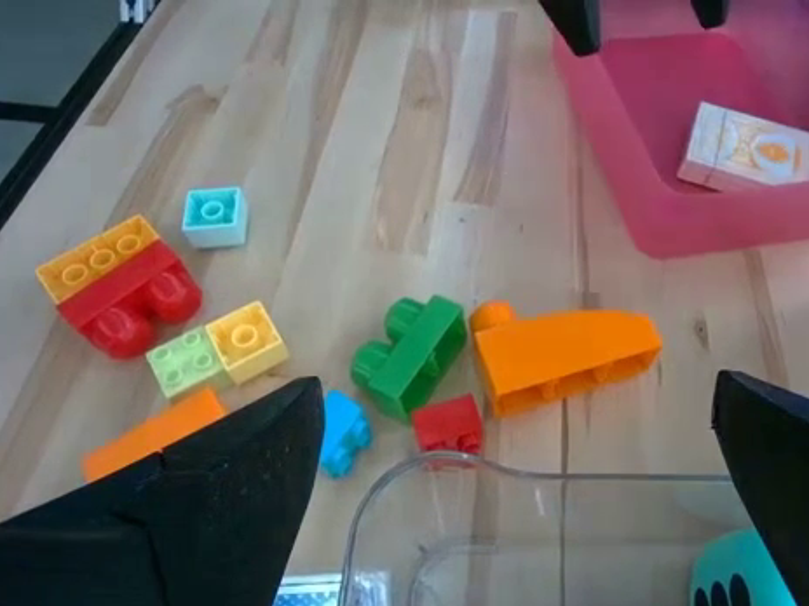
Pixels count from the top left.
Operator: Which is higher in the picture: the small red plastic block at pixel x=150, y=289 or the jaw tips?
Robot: In the picture, the small red plastic block at pixel x=150, y=289 appears higher than the jaw tips.
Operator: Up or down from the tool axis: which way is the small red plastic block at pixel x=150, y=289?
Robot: In gripper coordinates, pointing straight at the small red plastic block at pixel x=150, y=289 requires the gripper to move down.
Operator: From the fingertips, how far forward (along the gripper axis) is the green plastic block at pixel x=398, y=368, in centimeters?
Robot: Estimated 16.4 cm.
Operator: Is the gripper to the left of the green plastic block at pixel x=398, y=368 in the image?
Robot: no
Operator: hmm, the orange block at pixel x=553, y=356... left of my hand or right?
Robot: Right, as far as I can tell.
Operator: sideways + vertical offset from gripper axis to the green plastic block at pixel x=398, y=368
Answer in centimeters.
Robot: To center the green plastic block at pixel x=398, y=368 on the tool axis, the gripper moves 5.2 cm to the left and 7.3 cm down.
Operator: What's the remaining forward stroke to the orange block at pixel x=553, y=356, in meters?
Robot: The orange block at pixel x=553, y=356: 0.173 m.
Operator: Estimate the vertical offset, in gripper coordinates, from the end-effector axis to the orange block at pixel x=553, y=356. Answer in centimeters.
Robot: In gripper coordinates, the vertical correction needed to align with the orange block at pixel x=553, y=356 is 7.0 cm down.
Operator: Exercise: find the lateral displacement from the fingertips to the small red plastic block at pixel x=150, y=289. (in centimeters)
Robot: 19.3 cm to the left to line up with the small red plastic block at pixel x=150, y=289.
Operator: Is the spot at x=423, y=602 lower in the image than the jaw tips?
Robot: Yes.
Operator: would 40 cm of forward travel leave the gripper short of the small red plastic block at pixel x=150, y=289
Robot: no
